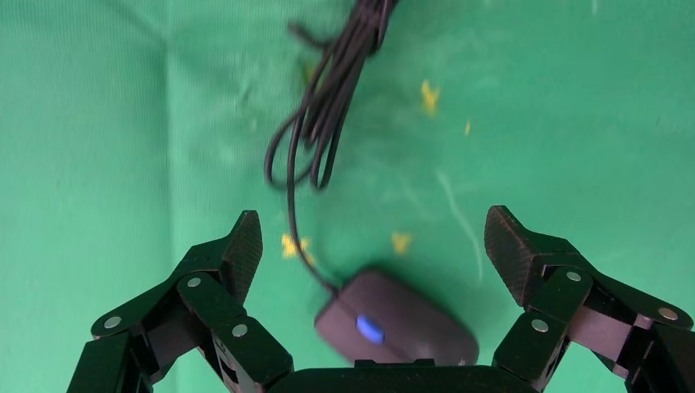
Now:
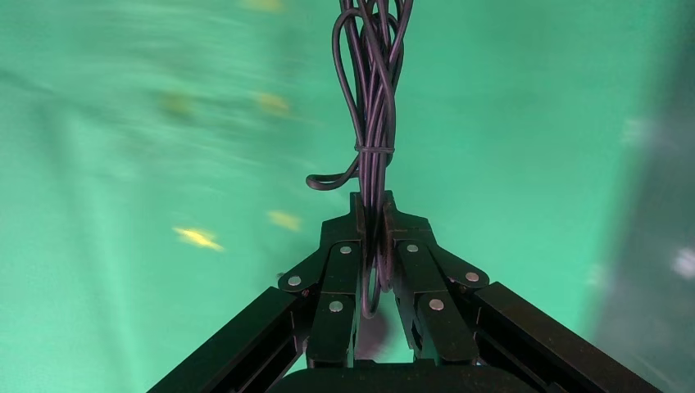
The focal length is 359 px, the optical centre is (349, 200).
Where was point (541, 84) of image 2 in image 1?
out of view
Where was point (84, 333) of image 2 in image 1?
hidden
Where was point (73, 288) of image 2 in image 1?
hidden
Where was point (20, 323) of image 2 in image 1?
hidden
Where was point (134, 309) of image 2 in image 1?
hidden
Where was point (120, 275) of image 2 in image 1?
hidden
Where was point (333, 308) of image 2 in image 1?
on the gripper
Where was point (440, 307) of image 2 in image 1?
on the gripper
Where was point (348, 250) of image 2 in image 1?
on the gripper
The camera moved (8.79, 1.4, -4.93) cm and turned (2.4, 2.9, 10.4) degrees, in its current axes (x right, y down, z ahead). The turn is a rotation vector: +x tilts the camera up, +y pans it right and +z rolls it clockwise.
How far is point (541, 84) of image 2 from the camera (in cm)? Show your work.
In image 1: out of view, so can't triangulate
Estimated depth: about 28.2 cm
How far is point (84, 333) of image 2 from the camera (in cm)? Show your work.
In image 1: hidden, so can't triangulate
Estimated depth: about 23.2 cm
